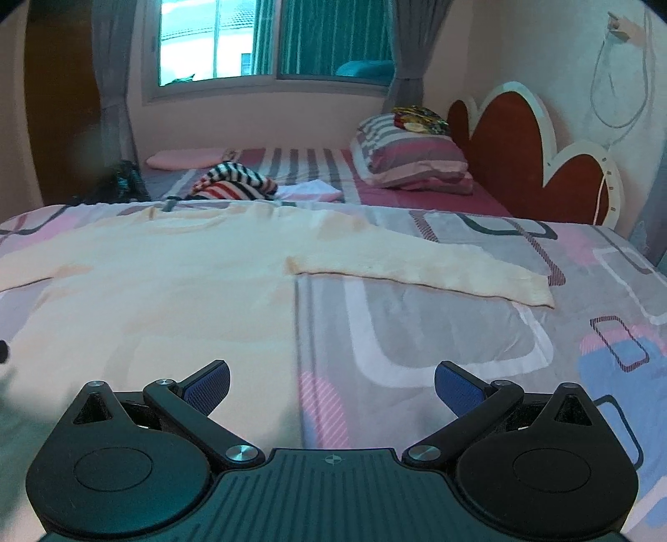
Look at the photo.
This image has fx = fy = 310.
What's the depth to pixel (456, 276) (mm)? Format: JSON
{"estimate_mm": 404}

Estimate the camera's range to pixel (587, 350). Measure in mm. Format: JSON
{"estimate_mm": 303}

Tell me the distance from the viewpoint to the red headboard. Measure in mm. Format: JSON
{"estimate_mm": 1044}

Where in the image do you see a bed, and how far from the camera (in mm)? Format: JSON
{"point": [479, 333], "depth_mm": 323}

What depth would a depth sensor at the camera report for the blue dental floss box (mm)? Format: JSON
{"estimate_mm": null}

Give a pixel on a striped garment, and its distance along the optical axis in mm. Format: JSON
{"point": [233, 186], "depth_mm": 930}

